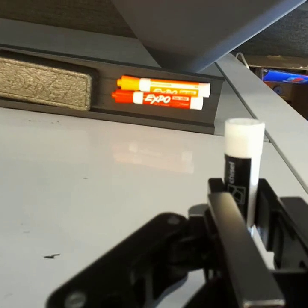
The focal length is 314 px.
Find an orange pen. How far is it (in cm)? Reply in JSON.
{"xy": [167, 87], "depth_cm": 41.3}
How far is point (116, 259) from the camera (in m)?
0.094
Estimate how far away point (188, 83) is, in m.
0.415
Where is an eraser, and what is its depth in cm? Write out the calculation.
Position in the image: (39, 81)
Opposite edges: (36, 103), (43, 58)
Apparent size = √((43 - 36)² + (103 - 58)²) = 46 px
Actual size ≈ 5.8 cm
Depth = focal length · actual size / apparent size = 314 · 5.8 / 46 = 39.6 cm
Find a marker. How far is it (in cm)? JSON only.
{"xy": [242, 170], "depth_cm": 14.6}
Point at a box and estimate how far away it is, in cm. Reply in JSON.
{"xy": [293, 62], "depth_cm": 117.4}
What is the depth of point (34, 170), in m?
0.297
